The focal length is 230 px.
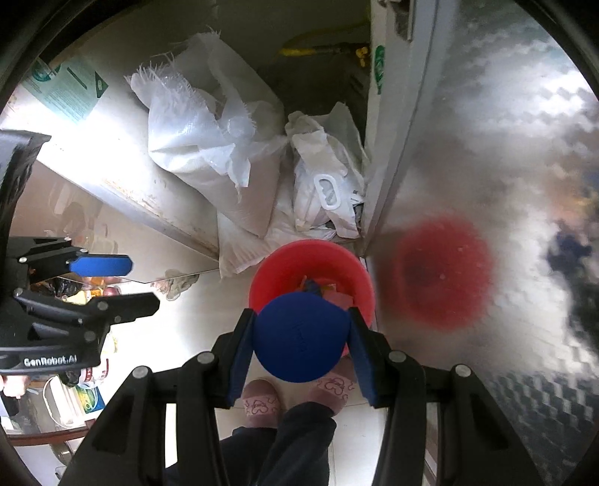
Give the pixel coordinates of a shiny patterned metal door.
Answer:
(486, 187)

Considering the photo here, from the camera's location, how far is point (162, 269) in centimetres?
60.0

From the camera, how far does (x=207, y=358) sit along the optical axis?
0.231 ft

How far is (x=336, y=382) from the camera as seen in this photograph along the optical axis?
20.41 inches

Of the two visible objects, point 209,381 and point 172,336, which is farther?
point 172,336

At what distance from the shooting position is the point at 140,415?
0.130 feet

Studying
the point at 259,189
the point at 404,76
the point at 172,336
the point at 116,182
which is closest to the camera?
the point at 404,76

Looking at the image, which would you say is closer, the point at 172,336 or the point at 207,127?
the point at 207,127

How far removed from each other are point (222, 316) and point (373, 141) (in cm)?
62.8

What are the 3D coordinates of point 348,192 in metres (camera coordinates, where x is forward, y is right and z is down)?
(0.390, 0.088, -0.108)

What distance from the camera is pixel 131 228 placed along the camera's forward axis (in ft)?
0.997

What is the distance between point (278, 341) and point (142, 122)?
1.251 ft

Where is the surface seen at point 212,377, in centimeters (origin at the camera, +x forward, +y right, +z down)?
(6.5, -3.0, 4.3)

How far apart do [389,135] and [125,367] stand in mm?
1188

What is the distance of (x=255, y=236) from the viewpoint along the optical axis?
51.4 centimetres

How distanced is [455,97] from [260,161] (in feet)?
0.951

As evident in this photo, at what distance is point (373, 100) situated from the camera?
0.203 meters

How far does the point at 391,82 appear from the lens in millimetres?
124

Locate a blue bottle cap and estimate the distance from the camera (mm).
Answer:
(299, 336), 102 mm
